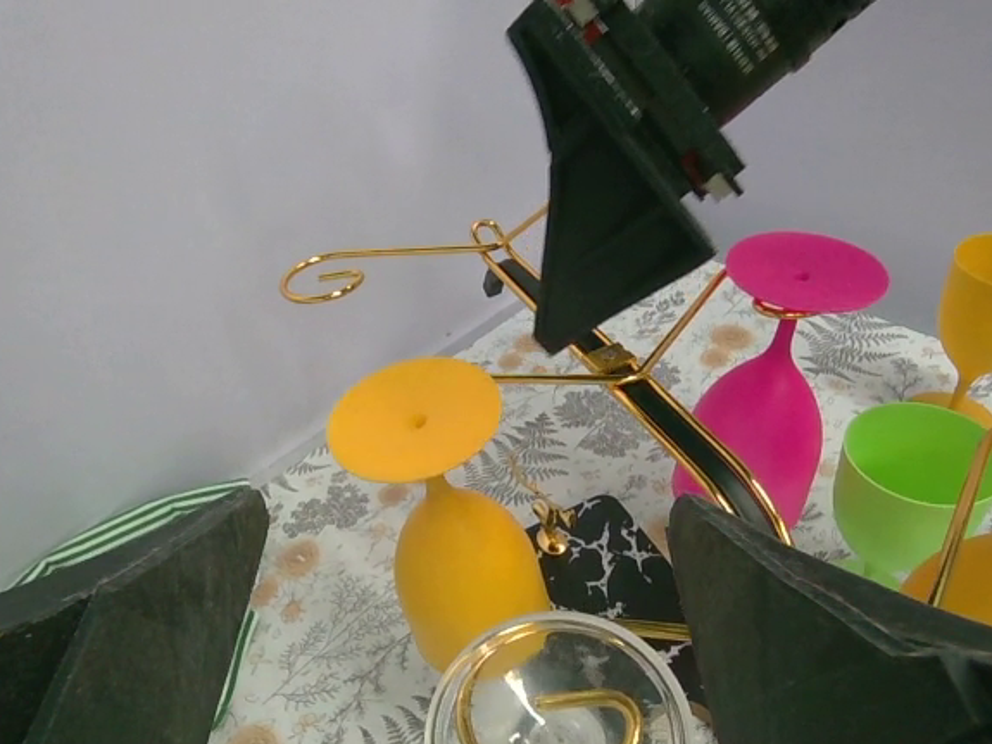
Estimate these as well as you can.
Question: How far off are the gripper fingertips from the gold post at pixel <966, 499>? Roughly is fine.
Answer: About 7 in.

